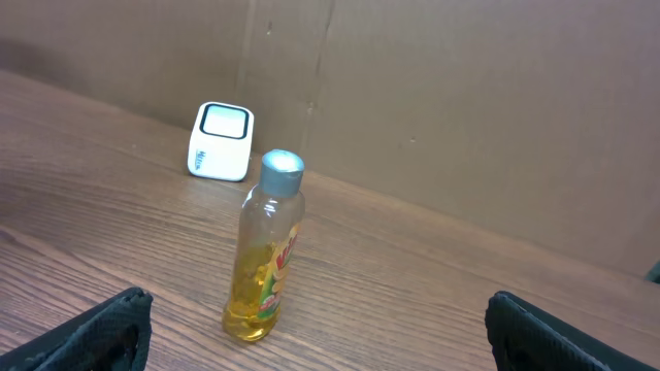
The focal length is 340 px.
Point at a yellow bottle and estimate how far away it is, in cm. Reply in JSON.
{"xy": [273, 205], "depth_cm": 24.0}
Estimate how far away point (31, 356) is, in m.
0.06
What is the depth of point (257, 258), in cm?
25.2
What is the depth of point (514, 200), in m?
0.59
